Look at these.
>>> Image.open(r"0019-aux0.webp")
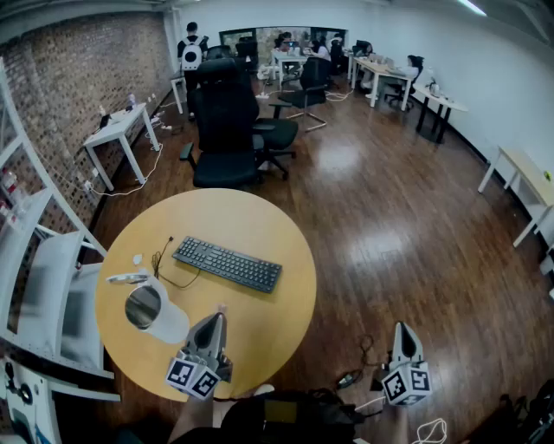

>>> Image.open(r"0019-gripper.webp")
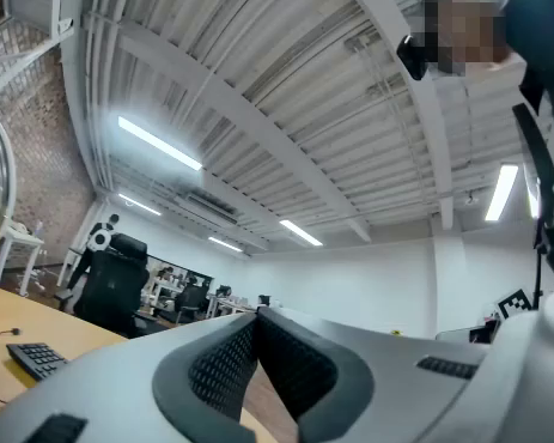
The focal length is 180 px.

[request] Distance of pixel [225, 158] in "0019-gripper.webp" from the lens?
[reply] 269cm.
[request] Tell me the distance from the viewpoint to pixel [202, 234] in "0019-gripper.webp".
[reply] 483cm.
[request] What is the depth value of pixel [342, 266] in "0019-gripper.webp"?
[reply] 398cm.
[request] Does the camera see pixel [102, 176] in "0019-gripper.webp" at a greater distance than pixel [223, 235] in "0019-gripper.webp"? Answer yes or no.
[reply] No.
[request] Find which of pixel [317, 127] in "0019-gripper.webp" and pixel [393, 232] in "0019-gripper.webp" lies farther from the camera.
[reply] Pixel [393, 232] in "0019-gripper.webp".
